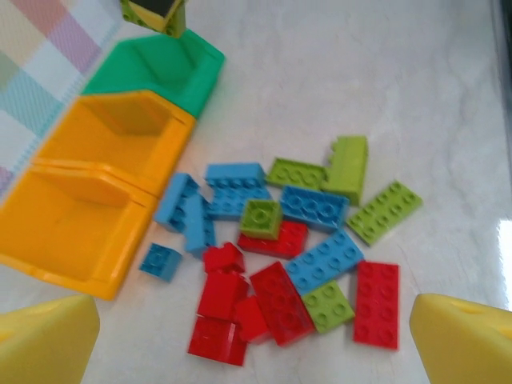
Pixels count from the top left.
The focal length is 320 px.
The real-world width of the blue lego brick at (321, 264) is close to 1.2 inches.
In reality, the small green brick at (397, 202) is 1.2 inches wide.
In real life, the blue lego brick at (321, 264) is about 2.5 inches long.
